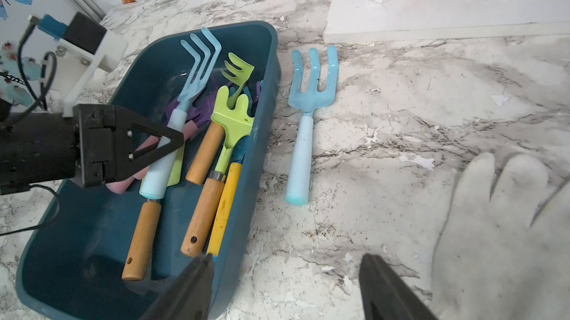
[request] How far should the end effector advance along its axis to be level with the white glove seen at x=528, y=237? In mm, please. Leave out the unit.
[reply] 77
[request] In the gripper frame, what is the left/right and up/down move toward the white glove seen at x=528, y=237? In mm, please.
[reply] right: 200 / down: 67
